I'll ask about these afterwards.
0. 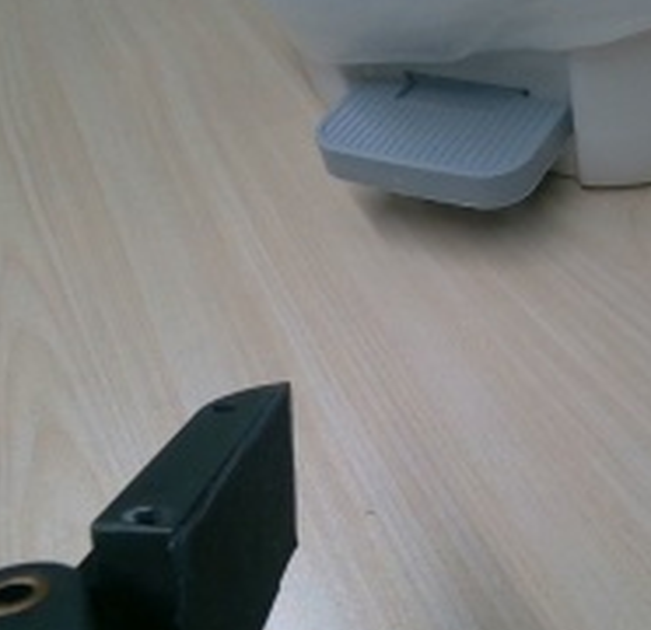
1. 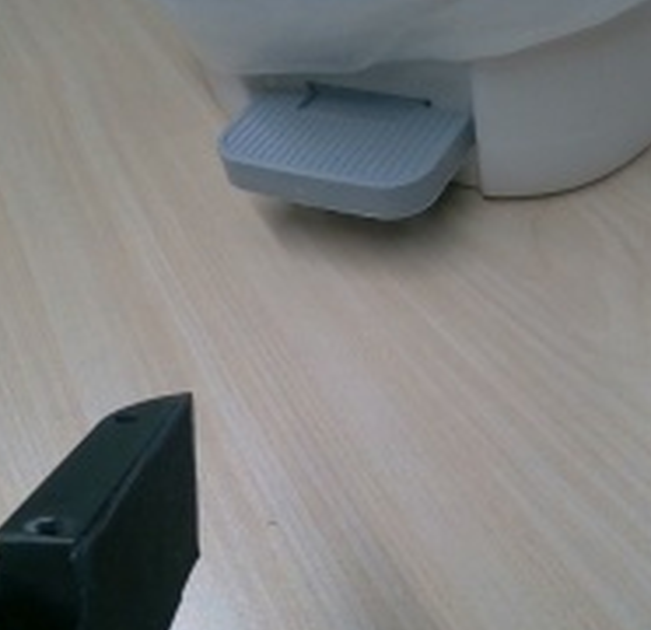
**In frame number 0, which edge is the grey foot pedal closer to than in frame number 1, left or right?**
right

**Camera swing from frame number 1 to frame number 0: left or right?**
left

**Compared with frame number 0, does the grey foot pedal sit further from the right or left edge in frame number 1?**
right

